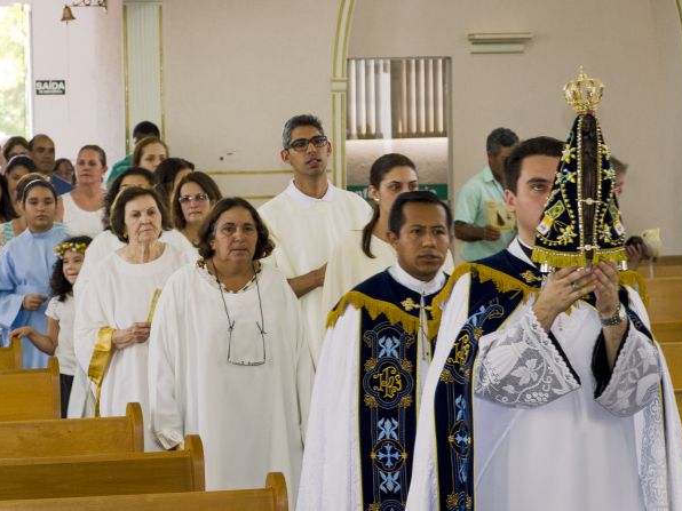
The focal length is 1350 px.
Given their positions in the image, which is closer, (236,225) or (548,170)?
(548,170)

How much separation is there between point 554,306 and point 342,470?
2044mm

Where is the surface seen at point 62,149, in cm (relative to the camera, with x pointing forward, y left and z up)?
(1797, 369, 141)

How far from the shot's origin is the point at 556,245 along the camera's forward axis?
324cm

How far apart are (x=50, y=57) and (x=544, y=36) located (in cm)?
753

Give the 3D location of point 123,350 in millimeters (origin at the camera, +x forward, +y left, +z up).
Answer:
(6649, 1069, -466)

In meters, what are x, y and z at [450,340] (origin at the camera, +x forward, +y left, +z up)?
(3.61, -0.29, -0.23)

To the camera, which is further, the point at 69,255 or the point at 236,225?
the point at 69,255

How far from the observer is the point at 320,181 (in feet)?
22.9

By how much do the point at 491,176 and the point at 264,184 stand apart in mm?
3295

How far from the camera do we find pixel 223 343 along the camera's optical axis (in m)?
5.99

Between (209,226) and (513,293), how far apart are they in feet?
8.80

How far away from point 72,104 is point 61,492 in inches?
554

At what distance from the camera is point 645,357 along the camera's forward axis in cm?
334

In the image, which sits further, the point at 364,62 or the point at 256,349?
the point at 364,62

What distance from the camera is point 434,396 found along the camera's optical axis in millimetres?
3600

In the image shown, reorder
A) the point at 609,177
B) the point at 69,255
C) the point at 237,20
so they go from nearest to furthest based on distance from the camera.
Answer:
the point at 609,177
the point at 69,255
the point at 237,20

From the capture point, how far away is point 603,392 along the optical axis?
11.1 ft

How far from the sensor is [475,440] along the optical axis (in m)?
3.61

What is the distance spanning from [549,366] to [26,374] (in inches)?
144

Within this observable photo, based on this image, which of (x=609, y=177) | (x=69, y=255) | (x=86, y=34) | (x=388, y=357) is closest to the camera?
(x=609, y=177)

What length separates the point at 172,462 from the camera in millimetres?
4595

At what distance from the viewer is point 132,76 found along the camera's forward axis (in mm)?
12047
